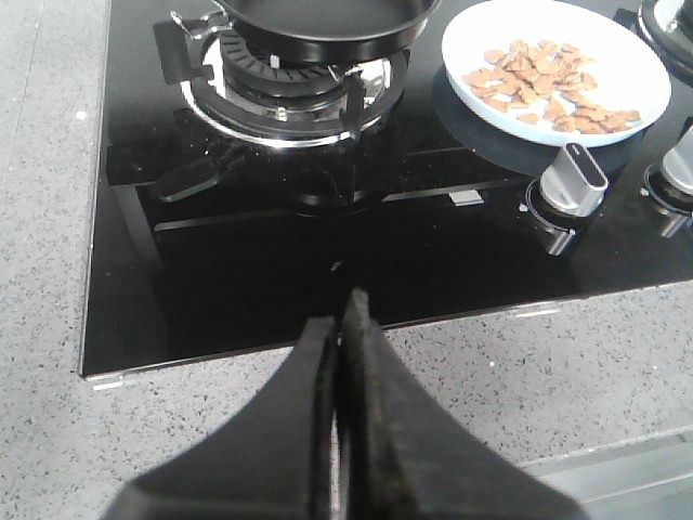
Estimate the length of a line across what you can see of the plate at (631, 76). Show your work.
Real span: about 18.3 cm
Edges: (442, 45), (668, 102)
Span in the image = sqrt((668 - 442)^2 + (102 - 45)^2) = 233 px
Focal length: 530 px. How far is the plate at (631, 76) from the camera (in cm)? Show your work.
Depth = focal length * real span / span in the image = 530 * 18.3 / 233 = 41.6 cm
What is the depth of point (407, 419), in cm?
7.6
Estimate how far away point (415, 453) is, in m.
0.07
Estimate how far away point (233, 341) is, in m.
0.30
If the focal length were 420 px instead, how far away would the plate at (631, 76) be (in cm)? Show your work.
Depth = focal length * real span / span in the image = 420 * 18.3 / 233 = 33.0 cm
